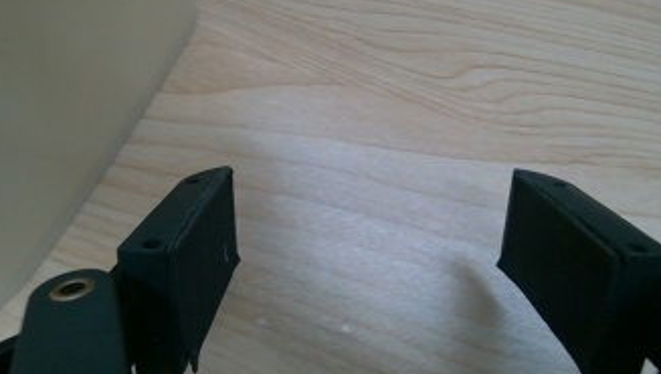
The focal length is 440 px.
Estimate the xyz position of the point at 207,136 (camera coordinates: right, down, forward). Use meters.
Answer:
(-0.039, -0.016, 0.137)

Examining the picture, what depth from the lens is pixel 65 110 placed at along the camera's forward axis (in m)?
0.114

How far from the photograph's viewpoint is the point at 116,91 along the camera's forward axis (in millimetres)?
129

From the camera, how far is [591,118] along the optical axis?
14.1 cm

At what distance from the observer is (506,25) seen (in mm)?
161

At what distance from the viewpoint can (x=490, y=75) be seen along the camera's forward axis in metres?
0.149

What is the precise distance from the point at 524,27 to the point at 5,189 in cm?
17.1

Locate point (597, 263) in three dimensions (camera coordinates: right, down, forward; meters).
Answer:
(0.042, 0.012, 0.069)

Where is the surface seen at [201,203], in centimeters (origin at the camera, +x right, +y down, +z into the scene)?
(-2.3, 0.3, 7.9)

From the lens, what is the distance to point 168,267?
0.065m

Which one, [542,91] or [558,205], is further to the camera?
[542,91]

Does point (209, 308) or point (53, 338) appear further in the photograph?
point (209, 308)

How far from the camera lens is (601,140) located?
0.447 ft

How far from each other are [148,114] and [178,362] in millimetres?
95

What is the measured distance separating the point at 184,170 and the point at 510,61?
116mm

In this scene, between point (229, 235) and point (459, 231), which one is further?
point (459, 231)

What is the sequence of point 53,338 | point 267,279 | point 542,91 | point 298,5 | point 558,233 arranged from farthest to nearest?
point 298,5
point 542,91
point 267,279
point 558,233
point 53,338

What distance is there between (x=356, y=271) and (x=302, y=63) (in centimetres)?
7.6

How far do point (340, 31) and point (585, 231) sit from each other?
0.380 ft

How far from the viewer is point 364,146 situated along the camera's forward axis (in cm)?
13.5

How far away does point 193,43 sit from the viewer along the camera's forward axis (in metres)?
0.157

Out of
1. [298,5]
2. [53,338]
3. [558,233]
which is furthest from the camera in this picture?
[298,5]
